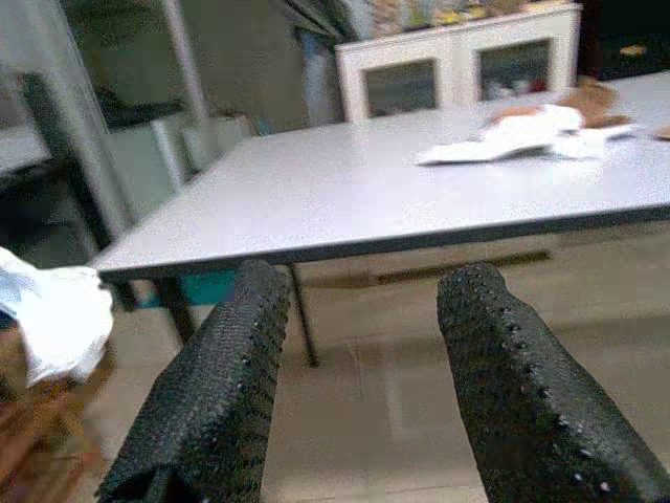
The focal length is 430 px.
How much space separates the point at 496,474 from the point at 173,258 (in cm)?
43.2

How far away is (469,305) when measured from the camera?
3.48 inches

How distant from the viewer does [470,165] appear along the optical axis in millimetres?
568

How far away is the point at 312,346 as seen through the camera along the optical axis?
4.183 feet

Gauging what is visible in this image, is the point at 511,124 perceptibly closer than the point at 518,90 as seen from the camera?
Yes

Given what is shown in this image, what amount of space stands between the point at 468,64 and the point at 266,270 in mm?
1397

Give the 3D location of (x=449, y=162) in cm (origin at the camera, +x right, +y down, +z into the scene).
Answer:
(16.4, -11.8, 59.3)

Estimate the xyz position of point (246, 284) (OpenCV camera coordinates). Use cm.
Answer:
(-1.8, 0.8, 9.0)

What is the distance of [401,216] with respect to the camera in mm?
449

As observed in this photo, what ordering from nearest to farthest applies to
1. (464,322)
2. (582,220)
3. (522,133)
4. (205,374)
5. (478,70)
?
1. (205,374)
2. (464,322)
3. (582,220)
4. (522,133)
5. (478,70)

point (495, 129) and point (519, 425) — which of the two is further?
point (495, 129)

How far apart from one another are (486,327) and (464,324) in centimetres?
1.2

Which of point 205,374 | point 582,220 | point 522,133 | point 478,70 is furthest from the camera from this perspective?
point 478,70

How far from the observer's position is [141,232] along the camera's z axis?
552 mm

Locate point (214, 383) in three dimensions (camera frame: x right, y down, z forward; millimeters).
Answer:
(-18, 20, 63)

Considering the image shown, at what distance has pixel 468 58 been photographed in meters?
1.292

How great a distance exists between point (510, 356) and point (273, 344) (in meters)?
0.045

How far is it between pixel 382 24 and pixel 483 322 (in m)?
1.607

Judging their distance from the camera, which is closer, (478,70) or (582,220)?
(582,220)

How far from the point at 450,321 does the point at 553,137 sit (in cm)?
53.5

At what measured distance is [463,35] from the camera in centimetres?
126.5

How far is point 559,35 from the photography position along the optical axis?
4.131 feet

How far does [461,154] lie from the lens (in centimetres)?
58.4
